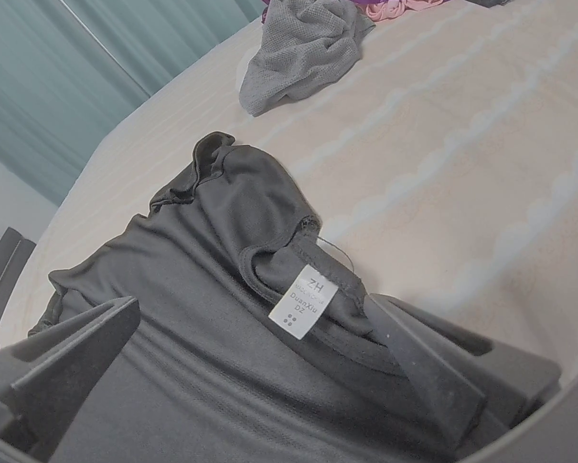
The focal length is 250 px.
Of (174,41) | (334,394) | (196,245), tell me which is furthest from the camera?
(174,41)

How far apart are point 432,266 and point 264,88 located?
26.8cm

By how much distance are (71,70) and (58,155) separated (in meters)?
0.774

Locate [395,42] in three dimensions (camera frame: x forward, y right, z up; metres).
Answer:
(0.252, 0.148, 0.231)

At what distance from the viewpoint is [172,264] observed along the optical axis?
236mm

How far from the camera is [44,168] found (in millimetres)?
1429

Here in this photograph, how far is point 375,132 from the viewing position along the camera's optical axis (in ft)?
0.660

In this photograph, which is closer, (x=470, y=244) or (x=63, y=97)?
(x=470, y=244)

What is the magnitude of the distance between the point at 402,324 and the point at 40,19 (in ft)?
6.532

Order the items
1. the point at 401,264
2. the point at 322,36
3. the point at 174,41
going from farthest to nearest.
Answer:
the point at 174,41, the point at 322,36, the point at 401,264

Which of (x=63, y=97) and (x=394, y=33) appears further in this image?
(x=63, y=97)

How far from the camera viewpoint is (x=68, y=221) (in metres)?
0.549

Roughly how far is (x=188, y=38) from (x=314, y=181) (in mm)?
1450

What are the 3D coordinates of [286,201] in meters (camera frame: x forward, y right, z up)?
(0.200, -0.001, 0.024)

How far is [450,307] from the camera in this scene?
0.122 metres

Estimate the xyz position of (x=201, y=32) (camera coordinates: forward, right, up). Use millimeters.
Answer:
(1044, -466, 1104)

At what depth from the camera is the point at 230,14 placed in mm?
1003

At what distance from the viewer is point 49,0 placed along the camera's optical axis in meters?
0.578

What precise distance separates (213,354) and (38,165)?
8.074 ft

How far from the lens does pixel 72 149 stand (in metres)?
1.384

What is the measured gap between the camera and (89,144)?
1.394 meters

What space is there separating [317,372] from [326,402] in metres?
0.017

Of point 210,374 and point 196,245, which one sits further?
point 196,245
